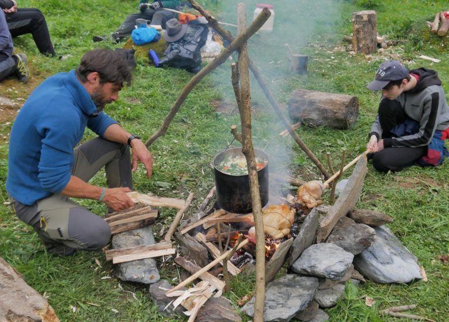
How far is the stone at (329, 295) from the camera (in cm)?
326.8
